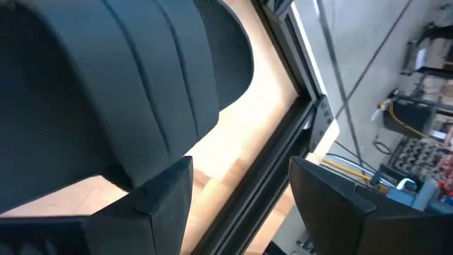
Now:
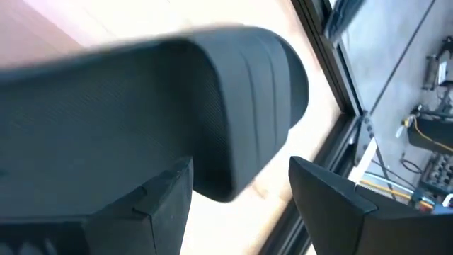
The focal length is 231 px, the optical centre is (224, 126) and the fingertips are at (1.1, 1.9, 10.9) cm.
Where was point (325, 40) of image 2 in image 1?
[269, 12]
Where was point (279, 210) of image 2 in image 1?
[223, 197]
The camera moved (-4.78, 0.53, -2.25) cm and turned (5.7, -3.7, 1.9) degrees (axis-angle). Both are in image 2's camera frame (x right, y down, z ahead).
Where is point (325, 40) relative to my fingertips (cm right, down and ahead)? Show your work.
In image 1: (269, 12)
Lens distortion: small
Without the rotation = (269, 12) rotated by (-5.7, 3.7, -1.9) degrees = (279, 36)
Disparity in x = 279 - 325 = -46 px
Pixels from centre = 279 - 224 = 55 px
Depth = (focal length * move right - pixels from centre * move ahead) / disparity = (231 * (-4.78) - 55 * (-2.25)) / (-46) = (-1104.18 - (-123.75)) / (-46) = -980.43 / (-46) = 21.3 cm
Right of the camera = (x - centre x) * depth / focal length = (325 - 224) * 21.3 / 231 = 9.3 cm
Down from the camera = (y - centre y) * depth / focal length = (40 - 126) * 21.3 / 231 = -7.9 cm
From the fingertips = (right, down, depth) - fingertips = (9.3, -7.9, 21.3) - (1.1, 1.9, 10.9) = (8.2, -9.8, 10.4) cm
Between the fingers? no
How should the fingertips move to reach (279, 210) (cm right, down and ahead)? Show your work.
In image 1: (223, 197)
Lens distortion: small
Without the rotation = (223, 197) rotated by (-5.7, 3.7, -1.9) degrees = (241, 223)
Disparity in x = 241 - 279 = -38 px
Pixels from centre = 241 - 224 = 17 px
Depth = (focal length * move right - pixels from centre * move ahead) / disparity = (231 * (-4.78) - 17 * (-2.25)) / (-38) = (-1104.18 - (-38.25)) / (-38) = -1065.93 / (-38) = 28.1 cm
Right of the camera = (x - centre x) * depth / focal length = (279 - 224) * 28.1 / 231 = 6.7 cm
Down from the camera = (y - centre y) * depth / focal length = (210 - 126) * 28.1 / 231 = 10.2 cm
From the fingertips = (right, down, depth) - fingertips = (6.7, 10.2, 28.1) - (1.1, 1.9, 10.9) = (5.6, 8.3, 17.2) cm
Between the fingers? no
